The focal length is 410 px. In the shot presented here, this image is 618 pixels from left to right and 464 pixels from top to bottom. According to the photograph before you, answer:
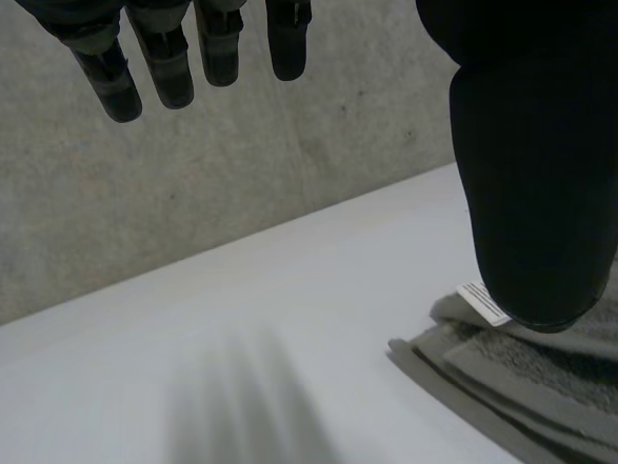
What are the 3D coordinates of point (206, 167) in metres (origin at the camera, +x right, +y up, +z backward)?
(-0.159, 0.100, -0.641)

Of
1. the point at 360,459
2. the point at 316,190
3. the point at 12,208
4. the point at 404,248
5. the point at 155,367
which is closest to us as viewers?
the point at 360,459

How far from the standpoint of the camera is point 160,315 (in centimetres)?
47.1

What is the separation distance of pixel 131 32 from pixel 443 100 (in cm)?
52.3

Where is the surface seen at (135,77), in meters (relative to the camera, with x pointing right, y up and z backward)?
(-0.247, 0.220, -0.583)

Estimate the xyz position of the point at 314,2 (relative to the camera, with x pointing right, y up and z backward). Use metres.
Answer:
(0.008, 0.356, -0.641)

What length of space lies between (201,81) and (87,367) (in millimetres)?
419

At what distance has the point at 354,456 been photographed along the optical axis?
0.752 ft

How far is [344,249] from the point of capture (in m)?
0.517

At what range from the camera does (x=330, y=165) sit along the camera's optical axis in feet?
2.317

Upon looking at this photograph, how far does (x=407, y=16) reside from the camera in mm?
691

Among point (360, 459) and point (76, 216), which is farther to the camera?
point (76, 216)

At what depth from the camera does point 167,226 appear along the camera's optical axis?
2.108ft

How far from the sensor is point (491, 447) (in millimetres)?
216

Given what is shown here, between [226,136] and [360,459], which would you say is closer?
[360,459]

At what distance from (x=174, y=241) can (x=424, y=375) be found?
0.481 meters

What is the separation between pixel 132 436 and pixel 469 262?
33.4cm

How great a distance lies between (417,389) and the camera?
265 millimetres

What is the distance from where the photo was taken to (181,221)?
64.8 cm

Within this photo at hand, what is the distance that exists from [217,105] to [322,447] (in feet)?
1.715

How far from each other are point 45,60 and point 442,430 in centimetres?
63.1

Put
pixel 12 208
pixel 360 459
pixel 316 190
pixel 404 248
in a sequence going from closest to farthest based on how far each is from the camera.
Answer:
pixel 360 459
pixel 404 248
pixel 12 208
pixel 316 190

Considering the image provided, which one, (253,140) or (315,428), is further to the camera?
(253,140)
